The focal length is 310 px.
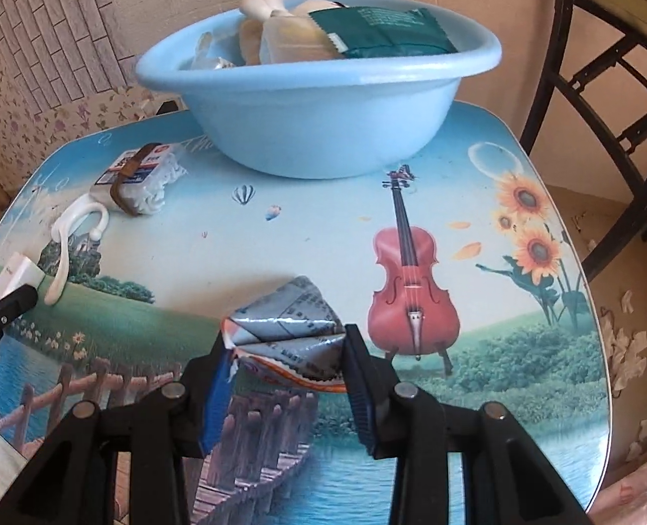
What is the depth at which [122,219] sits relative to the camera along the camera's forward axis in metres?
0.196

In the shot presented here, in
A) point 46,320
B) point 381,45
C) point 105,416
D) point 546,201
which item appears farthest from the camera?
point 546,201

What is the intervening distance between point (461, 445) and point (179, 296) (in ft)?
0.495

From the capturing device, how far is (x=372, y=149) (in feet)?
0.543

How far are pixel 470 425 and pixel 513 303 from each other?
97mm

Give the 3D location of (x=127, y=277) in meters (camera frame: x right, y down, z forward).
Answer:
(-0.123, 0.010, 0.166)

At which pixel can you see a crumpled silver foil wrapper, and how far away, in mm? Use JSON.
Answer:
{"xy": [285, 326], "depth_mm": 109}

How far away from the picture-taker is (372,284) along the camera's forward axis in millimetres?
155

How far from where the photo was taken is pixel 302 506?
0.320ft

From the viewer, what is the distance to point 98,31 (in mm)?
505

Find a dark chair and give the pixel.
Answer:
(609, 113)

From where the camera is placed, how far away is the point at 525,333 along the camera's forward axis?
0.435 feet

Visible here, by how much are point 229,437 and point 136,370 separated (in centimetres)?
6.2

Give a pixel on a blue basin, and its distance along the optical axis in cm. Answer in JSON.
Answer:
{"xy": [318, 113], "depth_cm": 13.4}

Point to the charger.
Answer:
(20, 272)

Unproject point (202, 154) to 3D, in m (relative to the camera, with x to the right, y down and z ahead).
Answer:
(-0.100, -0.090, 0.231)

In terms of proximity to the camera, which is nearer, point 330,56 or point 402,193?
point 330,56

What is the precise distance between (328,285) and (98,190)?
18.3cm

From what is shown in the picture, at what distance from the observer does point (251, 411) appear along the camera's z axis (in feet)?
0.401

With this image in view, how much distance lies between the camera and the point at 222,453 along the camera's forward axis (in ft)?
0.363

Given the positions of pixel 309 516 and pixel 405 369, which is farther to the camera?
pixel 405 369
